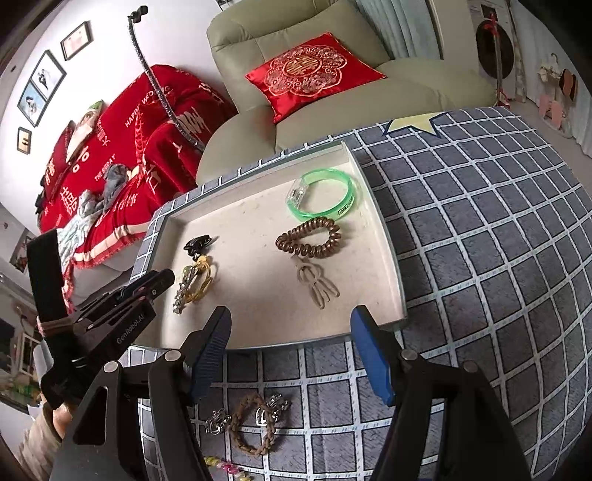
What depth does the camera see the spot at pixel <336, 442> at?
122 millimetres.
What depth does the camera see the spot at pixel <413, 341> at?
141 millimetres.
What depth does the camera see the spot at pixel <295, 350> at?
175 millimetres.
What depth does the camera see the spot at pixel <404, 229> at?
190 millimetres.
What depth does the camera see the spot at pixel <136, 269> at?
341 millimetres.
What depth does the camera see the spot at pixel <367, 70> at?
547 millimetres.
